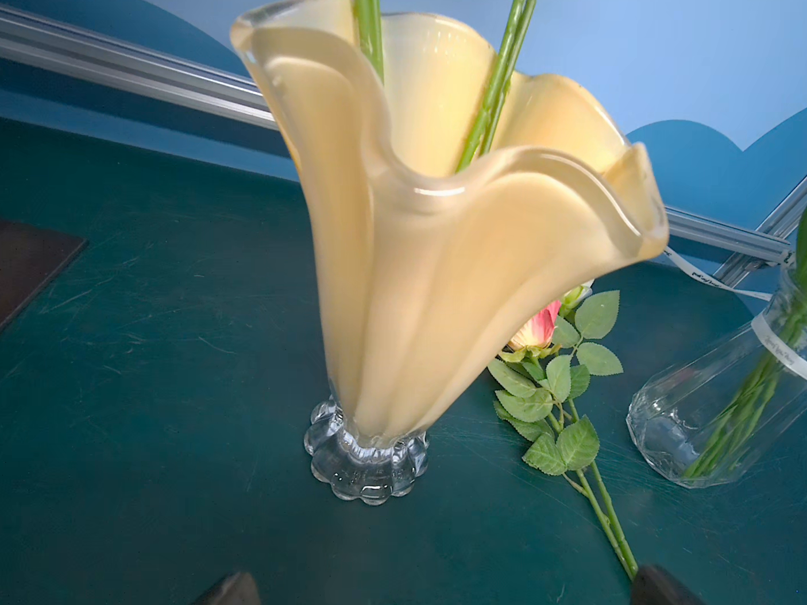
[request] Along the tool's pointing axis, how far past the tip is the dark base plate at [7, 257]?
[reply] 20.6 cm
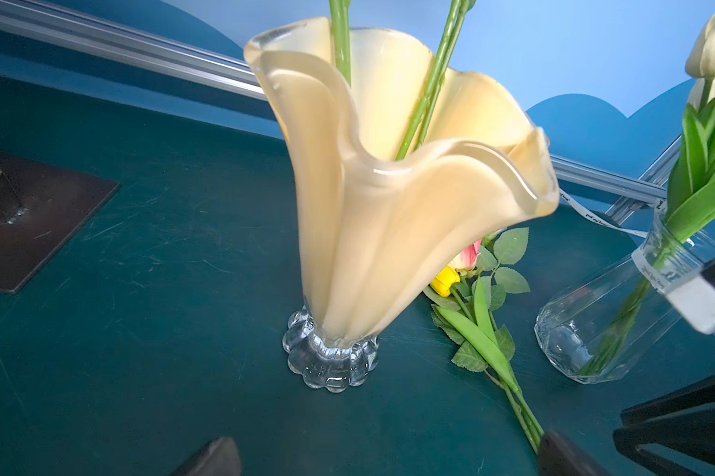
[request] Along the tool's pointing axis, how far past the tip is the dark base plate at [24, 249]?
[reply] 16.3 cm
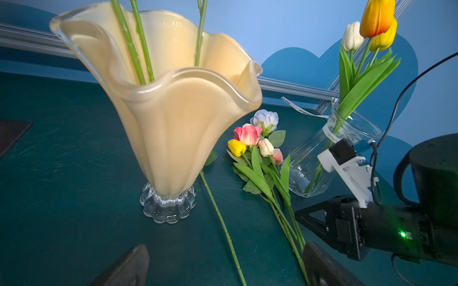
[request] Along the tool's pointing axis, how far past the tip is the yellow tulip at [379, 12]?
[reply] 17.3 cm
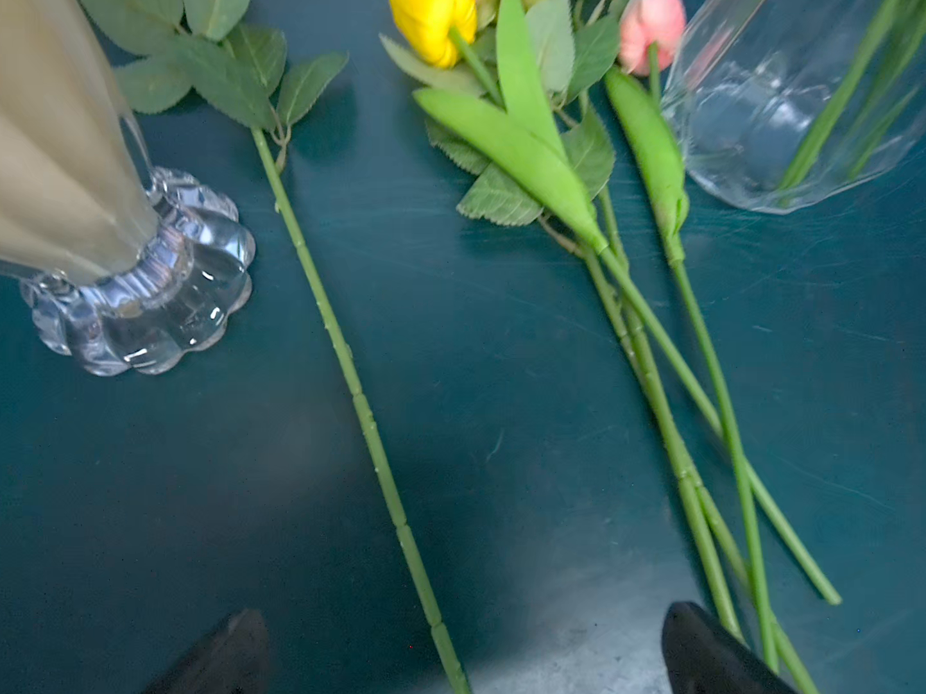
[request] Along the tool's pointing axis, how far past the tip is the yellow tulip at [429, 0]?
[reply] 17.5 cm
